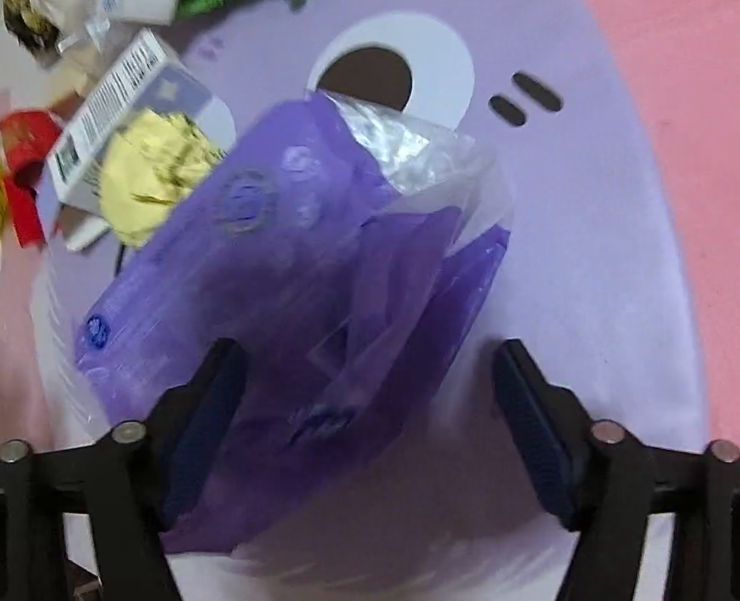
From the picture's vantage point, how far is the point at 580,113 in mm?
106

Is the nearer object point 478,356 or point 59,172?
point 478,356

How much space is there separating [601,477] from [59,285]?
0.257 metres

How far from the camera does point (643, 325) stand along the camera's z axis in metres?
0.100

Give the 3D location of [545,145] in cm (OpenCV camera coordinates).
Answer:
(5.0, -4.2, 11.0)

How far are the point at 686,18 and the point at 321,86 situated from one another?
5.46 inches

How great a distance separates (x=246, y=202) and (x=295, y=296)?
0.092 ft

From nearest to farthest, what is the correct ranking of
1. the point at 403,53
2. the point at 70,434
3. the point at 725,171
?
the point at 725,171
the point at 403,53
the point at 70,434

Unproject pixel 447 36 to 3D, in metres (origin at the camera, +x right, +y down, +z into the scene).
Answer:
(0.026, -0.085, 0.122)

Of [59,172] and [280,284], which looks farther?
[59,172]

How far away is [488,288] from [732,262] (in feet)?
0.249

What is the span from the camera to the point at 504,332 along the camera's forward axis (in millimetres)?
115

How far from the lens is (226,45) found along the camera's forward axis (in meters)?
0.159

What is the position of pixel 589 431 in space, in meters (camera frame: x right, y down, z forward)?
(0.043, 0.027, 0.076)

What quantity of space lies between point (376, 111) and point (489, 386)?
0.273ft

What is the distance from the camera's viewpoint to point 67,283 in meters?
0.197

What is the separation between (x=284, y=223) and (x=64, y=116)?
22.7 centimetres

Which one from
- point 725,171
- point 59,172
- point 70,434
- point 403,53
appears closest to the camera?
point 725,171

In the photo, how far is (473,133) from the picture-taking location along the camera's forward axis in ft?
0.388

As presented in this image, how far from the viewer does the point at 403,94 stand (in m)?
0.127

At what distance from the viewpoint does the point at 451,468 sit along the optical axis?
0.398 ft

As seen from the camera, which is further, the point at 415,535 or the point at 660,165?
the point at 415,535

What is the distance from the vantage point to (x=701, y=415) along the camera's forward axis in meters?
0.092
